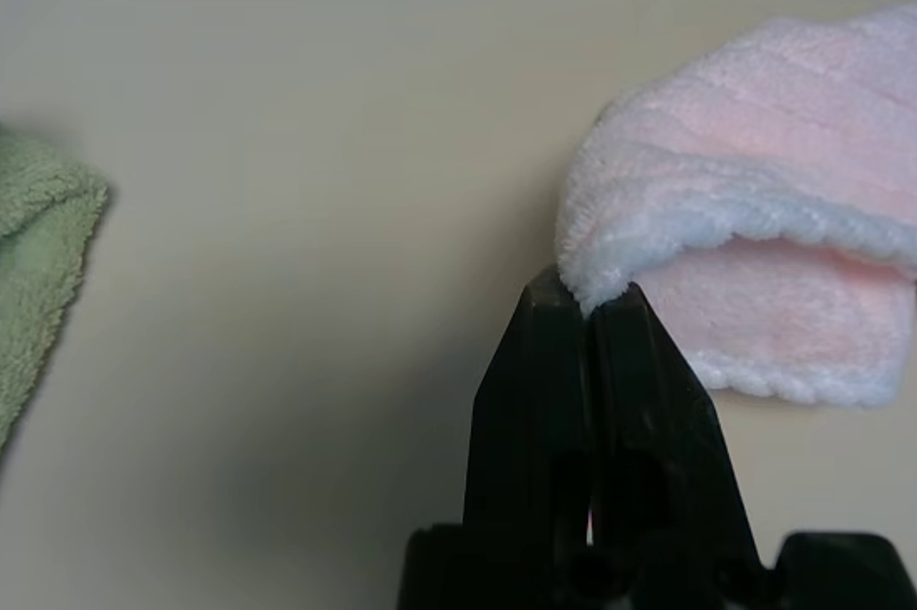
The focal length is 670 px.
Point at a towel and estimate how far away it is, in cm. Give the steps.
Pixel: (823, 165)
Edges: (803, 22), (803, 401)
Size in pixels = 401 - 22 = 379 px
True size ≈ 8.0 cm
Depth = focal length · true size / size in pixels = 670 · 8.0 / 379 = 14.1 cm
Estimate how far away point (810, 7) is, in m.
0.267
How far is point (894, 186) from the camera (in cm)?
14.5
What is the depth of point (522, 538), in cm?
6.1
